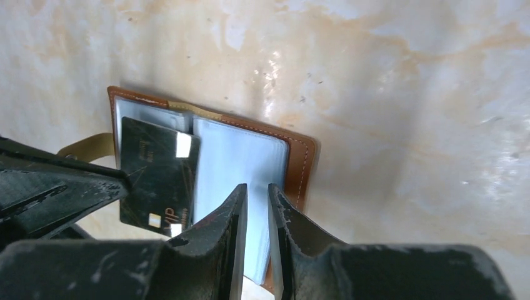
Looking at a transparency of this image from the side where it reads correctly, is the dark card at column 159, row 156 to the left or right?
Left
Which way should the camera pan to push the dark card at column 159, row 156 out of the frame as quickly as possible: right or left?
Right
